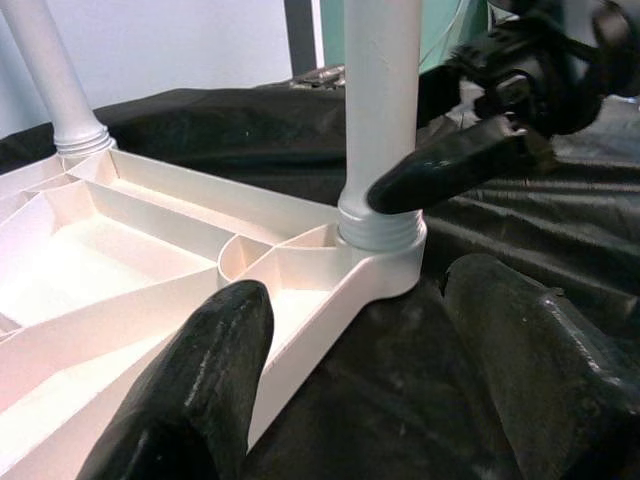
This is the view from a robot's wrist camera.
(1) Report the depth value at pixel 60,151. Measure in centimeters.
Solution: 35.9 cm
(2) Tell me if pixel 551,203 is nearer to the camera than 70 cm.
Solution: yes
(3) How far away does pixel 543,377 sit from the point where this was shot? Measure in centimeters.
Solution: 6.6 cm
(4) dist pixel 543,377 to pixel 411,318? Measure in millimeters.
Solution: 152 mm
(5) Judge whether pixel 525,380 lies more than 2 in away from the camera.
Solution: yes
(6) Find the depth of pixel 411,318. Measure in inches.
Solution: 8.5 in
